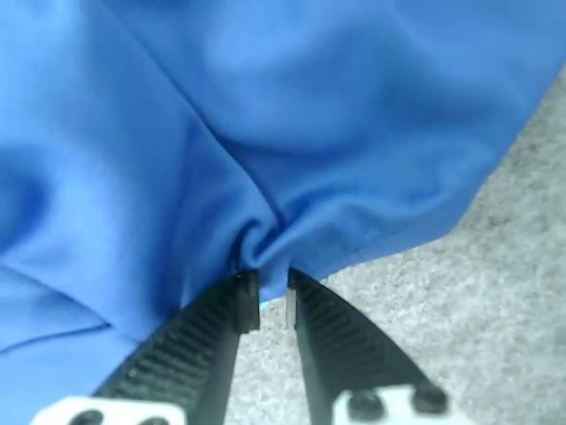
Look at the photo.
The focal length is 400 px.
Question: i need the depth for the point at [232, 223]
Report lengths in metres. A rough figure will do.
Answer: about 0.10 metres

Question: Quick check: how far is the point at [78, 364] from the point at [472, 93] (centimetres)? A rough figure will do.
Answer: about 11 centimetres

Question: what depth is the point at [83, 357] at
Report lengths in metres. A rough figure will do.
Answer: about 0.09 metres

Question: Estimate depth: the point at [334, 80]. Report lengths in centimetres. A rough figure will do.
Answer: about 10 centimetres

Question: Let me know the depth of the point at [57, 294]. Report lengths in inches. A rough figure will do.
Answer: about 3 inches

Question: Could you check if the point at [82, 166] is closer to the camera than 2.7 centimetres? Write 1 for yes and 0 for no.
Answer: 0

